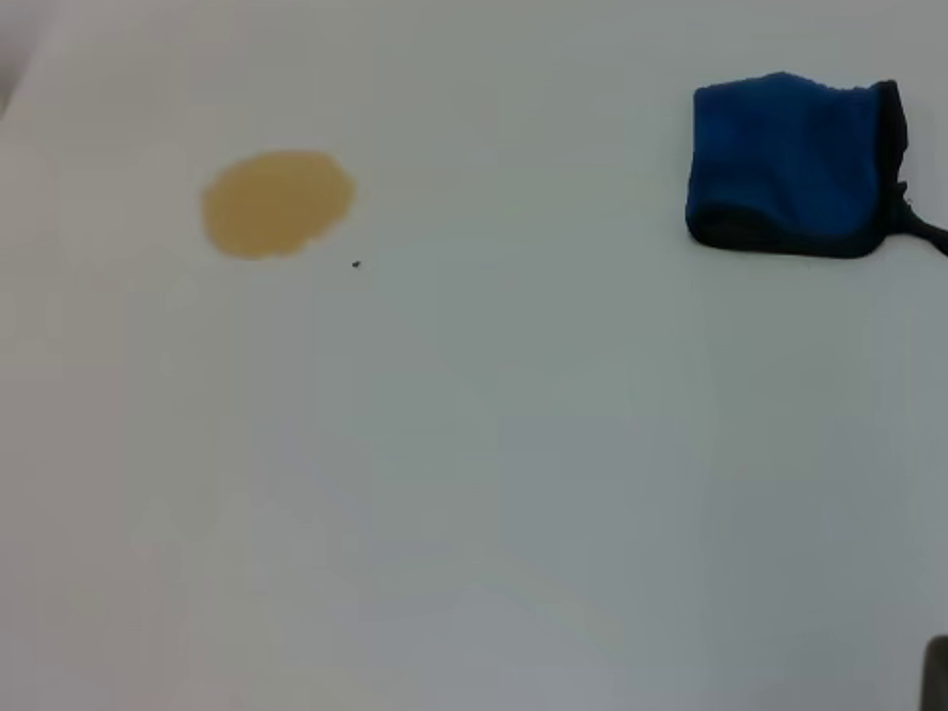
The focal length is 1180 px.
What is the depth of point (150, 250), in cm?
60.4
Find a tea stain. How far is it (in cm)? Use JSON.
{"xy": [277, 203], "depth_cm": 62.0}
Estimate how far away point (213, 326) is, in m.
0.58
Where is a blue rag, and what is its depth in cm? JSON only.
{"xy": [797, 162], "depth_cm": 61.4}
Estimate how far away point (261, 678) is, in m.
0.49
